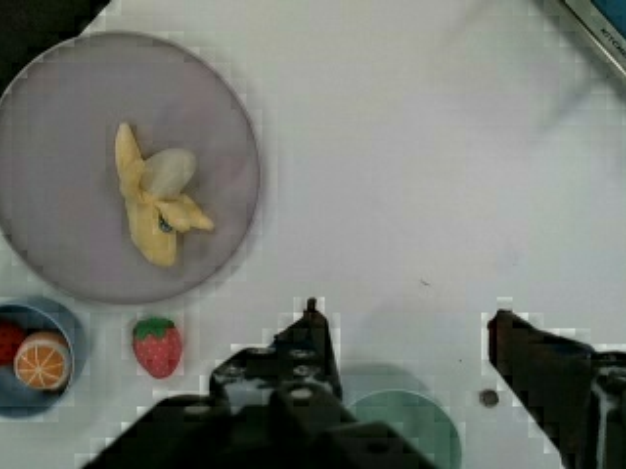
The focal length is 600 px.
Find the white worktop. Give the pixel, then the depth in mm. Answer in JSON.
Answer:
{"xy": [417, 176], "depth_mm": 539}

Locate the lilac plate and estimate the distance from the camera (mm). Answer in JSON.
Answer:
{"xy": [47, 147], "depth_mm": 526}

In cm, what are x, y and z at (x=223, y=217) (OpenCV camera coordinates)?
(-7.8, -1.5, 52.9)

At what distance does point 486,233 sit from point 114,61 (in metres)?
0.360

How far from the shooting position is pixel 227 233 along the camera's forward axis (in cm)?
52.7

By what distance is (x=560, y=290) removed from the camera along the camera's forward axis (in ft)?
1.773

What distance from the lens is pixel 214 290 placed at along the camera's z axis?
528 millimetres

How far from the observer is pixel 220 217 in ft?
1.734

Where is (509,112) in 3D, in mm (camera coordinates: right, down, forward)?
(175, -109, 545)

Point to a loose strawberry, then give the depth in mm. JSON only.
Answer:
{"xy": [159, 346], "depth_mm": 507}

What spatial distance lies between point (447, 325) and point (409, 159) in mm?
150

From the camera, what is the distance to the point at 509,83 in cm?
54.5

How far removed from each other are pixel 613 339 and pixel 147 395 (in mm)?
411

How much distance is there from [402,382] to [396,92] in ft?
0.837

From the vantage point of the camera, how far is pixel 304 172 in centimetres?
53.3

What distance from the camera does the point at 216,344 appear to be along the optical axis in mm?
527

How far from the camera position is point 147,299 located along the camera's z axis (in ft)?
1.733

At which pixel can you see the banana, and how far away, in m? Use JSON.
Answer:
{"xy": [155, 208], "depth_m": 0.499}
